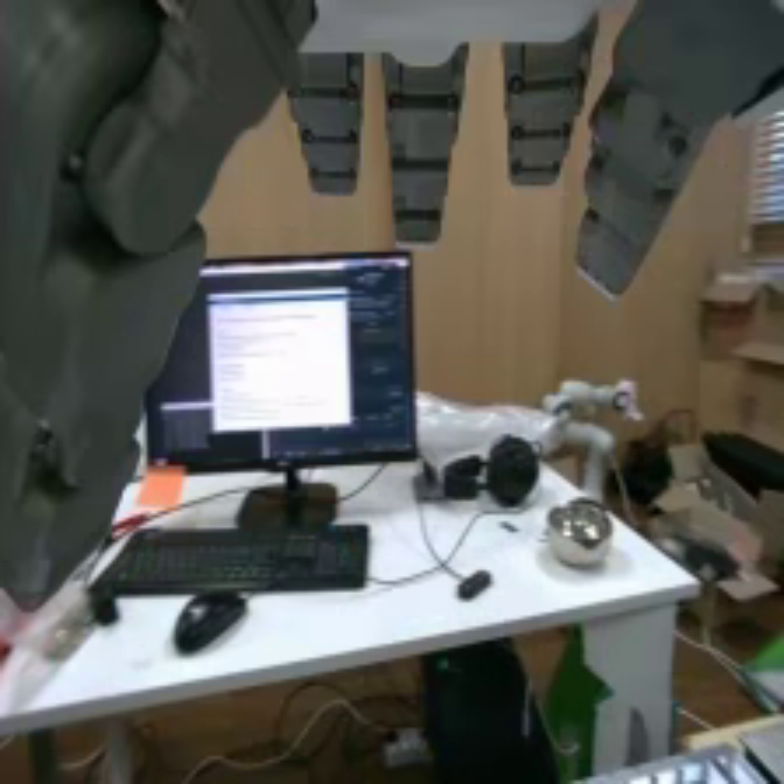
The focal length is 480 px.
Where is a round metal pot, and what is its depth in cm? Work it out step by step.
Position in the image: (579, 533)
Edges: (547, 532), (610, 532)
Apparent size = 610 - 547 = 63 px
Physical size: about 10.5 cm
Depth = focal length * physical size / apparent size = 480 * 10.5 / 63 = 80.0 cm
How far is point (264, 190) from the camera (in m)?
2.495
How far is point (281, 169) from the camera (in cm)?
248.8
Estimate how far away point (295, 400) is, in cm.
97.6
